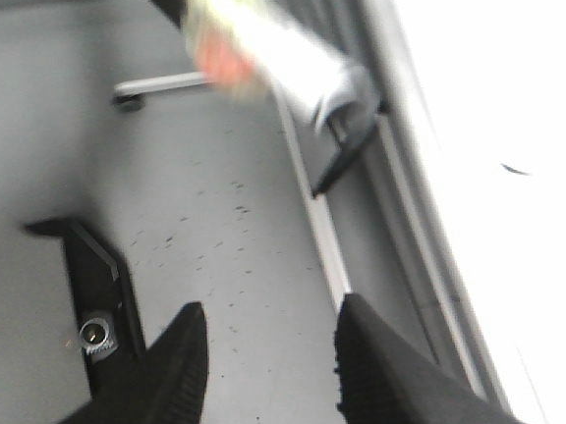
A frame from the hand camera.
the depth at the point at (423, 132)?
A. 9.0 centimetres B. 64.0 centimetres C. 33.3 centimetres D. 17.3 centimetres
C. 33.3 centimetres
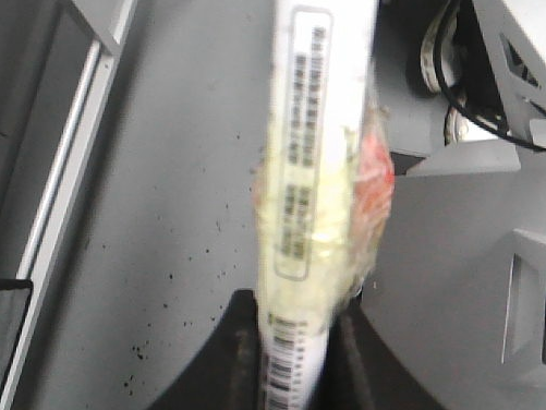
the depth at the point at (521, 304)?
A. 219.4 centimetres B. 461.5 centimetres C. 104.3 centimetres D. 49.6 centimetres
D. 49.6 centimetres
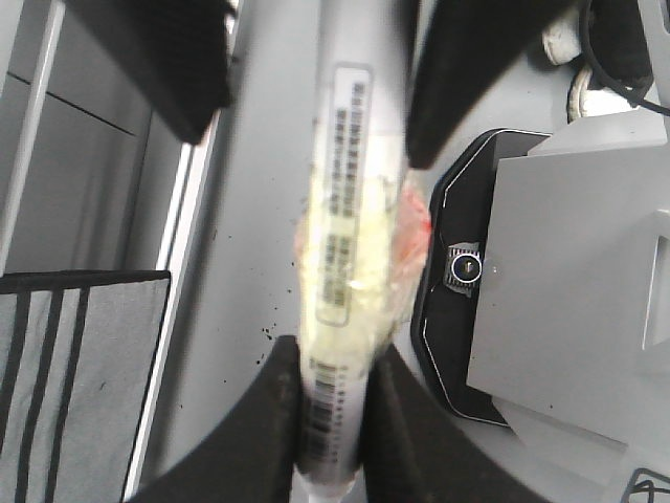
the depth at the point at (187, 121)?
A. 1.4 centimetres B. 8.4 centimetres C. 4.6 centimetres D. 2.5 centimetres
B. 8.4 centimetres
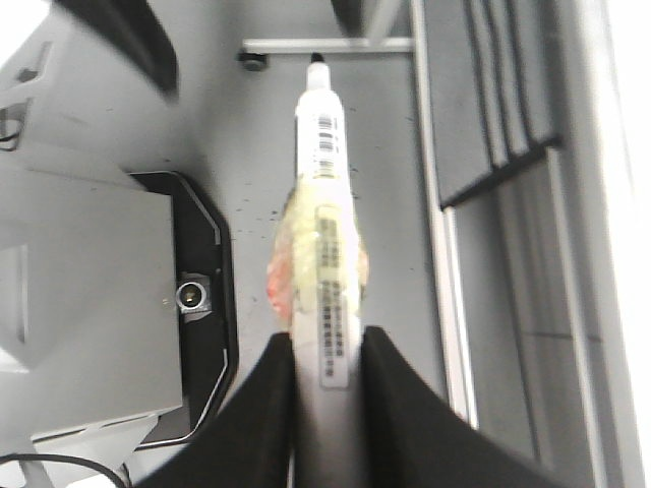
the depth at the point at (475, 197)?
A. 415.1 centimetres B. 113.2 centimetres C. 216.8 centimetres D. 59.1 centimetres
D. 59.1 centimetres
